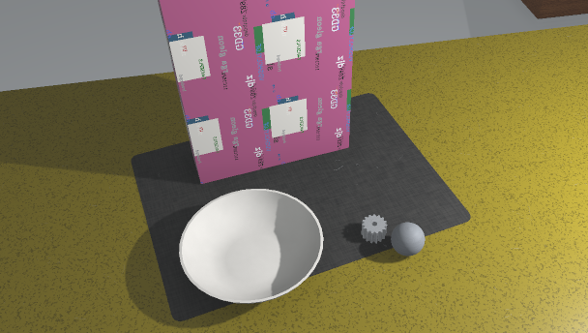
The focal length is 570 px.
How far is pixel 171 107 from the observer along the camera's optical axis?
89.3cm

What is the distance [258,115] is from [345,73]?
12.3 centimetres

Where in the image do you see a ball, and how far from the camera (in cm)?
(407,239), 64.4 cm

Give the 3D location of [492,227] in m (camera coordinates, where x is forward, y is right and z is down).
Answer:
(0.697, 0.249, 0.076)

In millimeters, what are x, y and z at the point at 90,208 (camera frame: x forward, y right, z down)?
(747, -266, 55)

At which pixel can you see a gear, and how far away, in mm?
[373,228], 678 mm

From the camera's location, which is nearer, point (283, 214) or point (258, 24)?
point (258, 24)

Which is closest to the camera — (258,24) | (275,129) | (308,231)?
(258,24)

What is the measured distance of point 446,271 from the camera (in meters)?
0.65

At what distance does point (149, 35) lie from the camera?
2.80 m

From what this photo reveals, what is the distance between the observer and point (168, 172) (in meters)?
0.79

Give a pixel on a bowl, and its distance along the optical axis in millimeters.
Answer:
(250, 246), 686 millimeters

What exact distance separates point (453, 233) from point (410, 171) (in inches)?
4.57

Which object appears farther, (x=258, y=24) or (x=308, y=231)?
(x=308, y=231)

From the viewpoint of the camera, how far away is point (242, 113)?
711 mm

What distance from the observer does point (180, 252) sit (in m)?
0.64

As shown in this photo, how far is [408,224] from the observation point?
65.7 cm

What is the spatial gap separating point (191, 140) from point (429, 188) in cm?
31.7

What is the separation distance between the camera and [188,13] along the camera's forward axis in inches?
23.64

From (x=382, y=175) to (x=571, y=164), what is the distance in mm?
264
